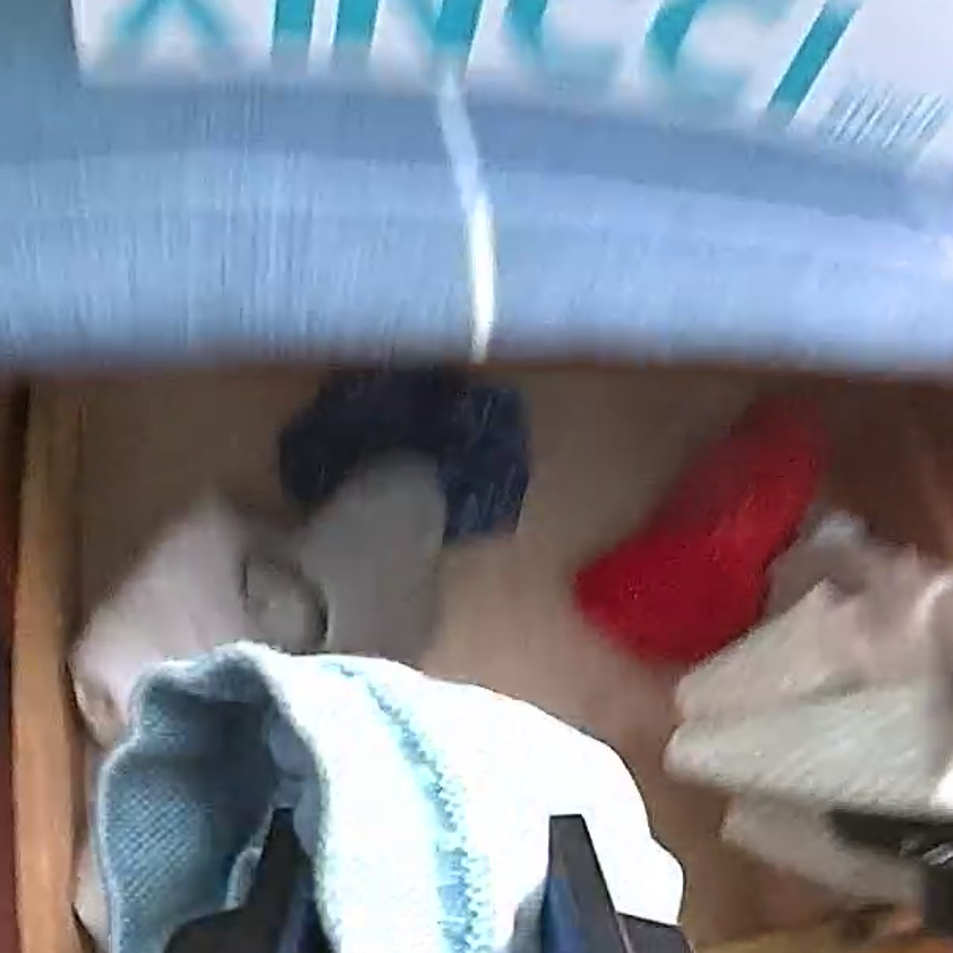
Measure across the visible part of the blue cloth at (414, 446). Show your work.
Real span ≈ 10.1 cm
Edge pixels: (292, 420), (529, 472)
Apparent span = sqrt((529 - 292)^2 + (472 - 420)^2) = 243 px
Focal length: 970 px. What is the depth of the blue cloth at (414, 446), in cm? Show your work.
Distance from the camera = focal length * real span / apparent span = 970 * 10.1 / 243 = 40.3 cm
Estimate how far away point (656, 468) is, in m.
0.444
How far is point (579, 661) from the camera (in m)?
0.399
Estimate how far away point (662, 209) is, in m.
0.187
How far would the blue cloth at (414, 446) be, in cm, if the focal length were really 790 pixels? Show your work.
Distance from the camera = focal length * real span / apparent span = 790 * 10.1 / 243 = 32.8 cm
